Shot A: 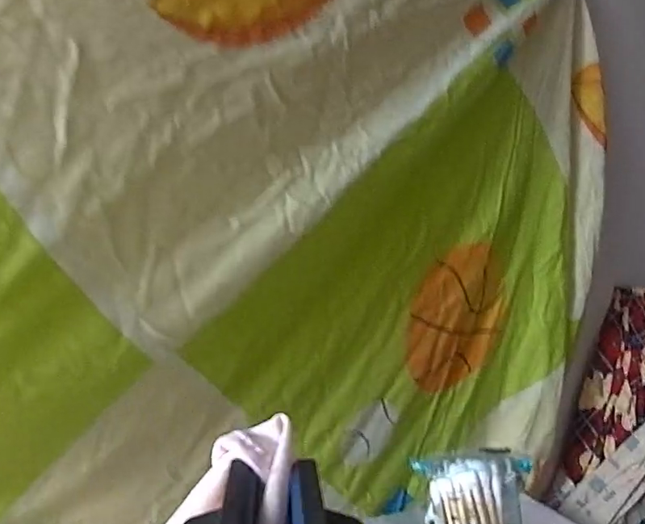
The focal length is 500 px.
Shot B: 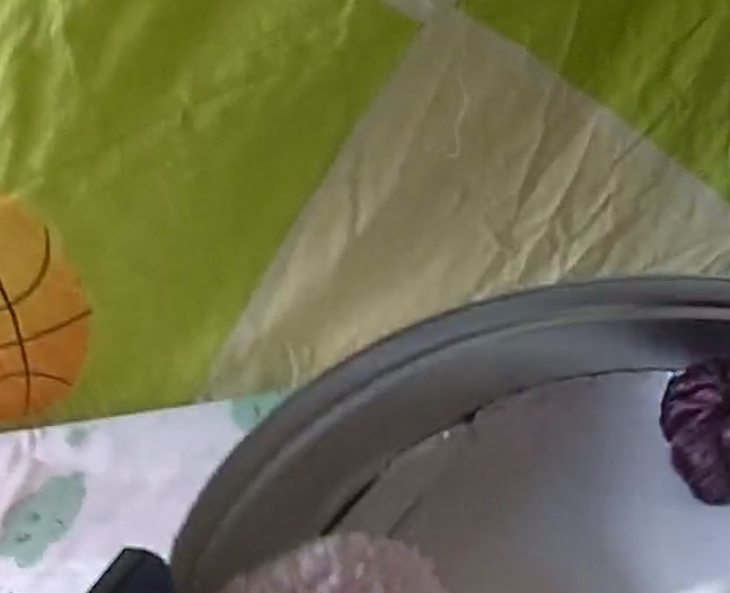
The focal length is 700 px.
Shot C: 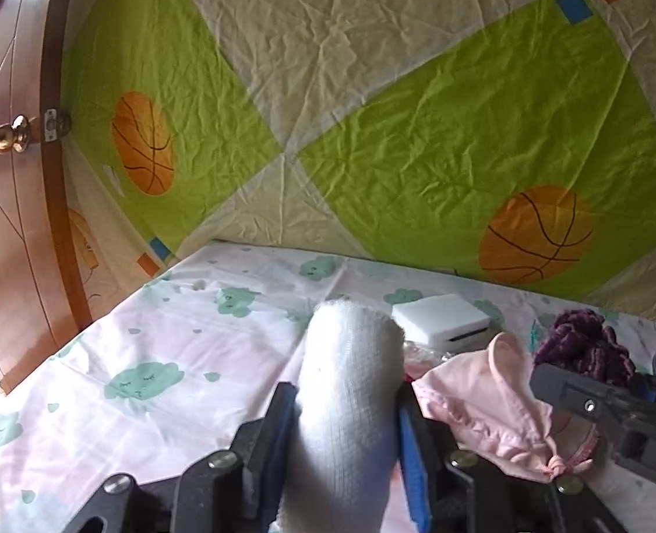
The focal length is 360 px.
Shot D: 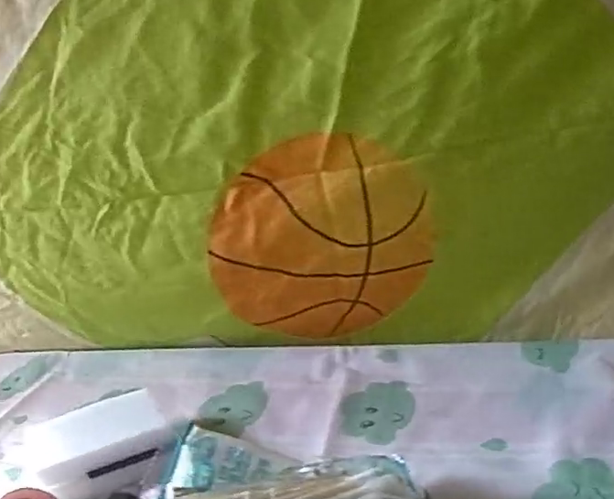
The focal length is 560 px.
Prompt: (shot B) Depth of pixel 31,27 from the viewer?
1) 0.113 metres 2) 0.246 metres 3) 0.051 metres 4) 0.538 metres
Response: 2) 0.246 metres

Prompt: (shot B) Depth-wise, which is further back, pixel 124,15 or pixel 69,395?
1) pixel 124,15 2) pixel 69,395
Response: 2) pixel 69,395

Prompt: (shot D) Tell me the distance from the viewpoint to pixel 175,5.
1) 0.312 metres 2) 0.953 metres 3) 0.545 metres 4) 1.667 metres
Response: 1) 0.312 metres

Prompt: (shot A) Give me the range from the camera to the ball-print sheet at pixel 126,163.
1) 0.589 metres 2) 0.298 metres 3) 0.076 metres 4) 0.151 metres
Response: 2) 0.298 metres

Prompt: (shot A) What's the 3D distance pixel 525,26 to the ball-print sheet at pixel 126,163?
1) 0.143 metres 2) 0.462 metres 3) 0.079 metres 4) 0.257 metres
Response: 2) 0.462 metres

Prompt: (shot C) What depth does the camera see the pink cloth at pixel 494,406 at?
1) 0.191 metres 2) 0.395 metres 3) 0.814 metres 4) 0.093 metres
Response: 1) 0.191 metres

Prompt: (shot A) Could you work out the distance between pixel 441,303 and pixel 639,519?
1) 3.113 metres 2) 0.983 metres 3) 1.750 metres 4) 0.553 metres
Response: 4) 0.553 metres

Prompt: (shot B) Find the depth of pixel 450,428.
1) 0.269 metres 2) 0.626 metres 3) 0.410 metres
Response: 1) 0.269 metres

